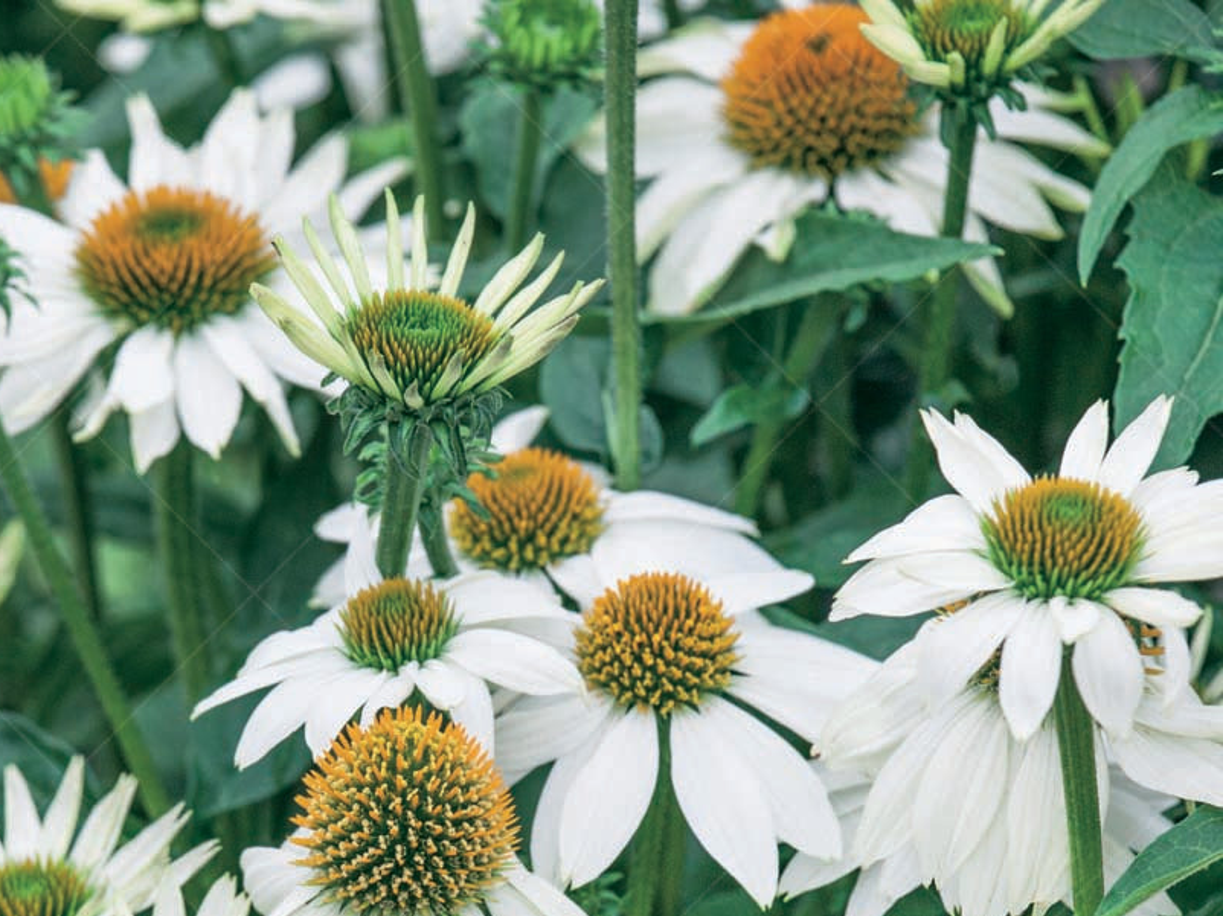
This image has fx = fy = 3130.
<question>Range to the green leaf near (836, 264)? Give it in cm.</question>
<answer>53.9 cm</answer>
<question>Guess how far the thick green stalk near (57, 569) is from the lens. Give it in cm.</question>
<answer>55.4 cm</answer>
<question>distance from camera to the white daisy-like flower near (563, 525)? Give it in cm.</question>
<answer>52.7 cm</answer>
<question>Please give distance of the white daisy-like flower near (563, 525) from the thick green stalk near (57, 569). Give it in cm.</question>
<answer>9.3 cm</answer>
